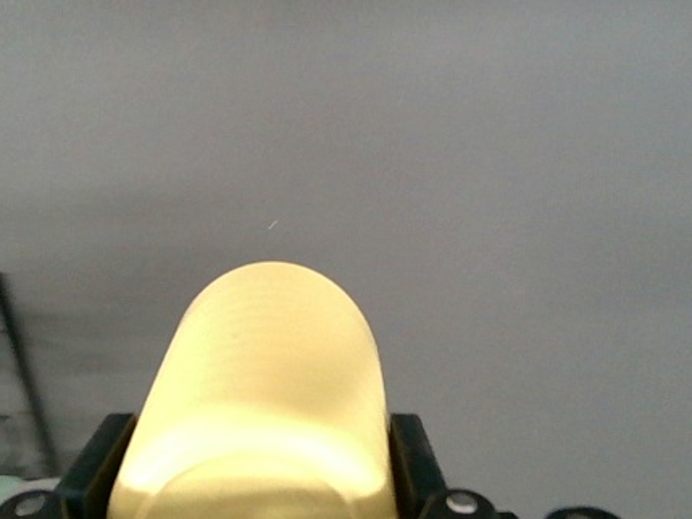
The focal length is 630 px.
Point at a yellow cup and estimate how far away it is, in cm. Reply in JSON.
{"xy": [252, 503], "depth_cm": 12.5}
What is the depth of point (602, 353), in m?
0.573
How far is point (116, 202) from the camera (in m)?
0.540
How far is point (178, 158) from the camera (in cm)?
52.7
